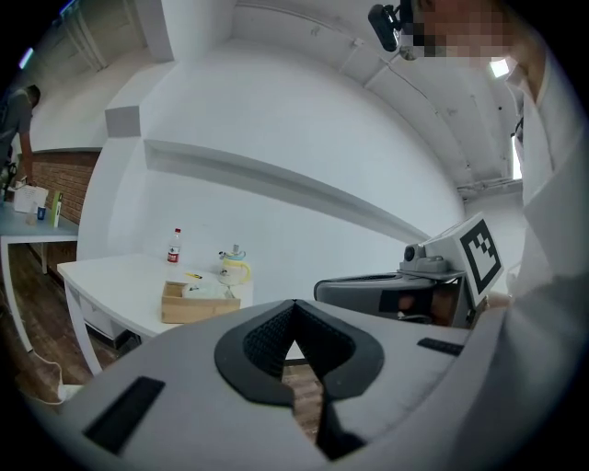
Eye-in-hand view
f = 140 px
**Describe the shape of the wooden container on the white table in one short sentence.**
The wooden container is a rectangular box.

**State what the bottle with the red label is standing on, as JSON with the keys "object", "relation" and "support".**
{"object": "bottle with red label", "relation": "on", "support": "white table"}

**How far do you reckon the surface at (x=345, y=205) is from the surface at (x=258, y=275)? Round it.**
about 0.85 meters

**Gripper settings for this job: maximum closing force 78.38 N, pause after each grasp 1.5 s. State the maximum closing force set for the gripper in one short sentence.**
The maximum closing force is 78.38 N.

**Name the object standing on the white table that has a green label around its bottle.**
The bottle's label is red, not green.

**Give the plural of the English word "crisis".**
Crises

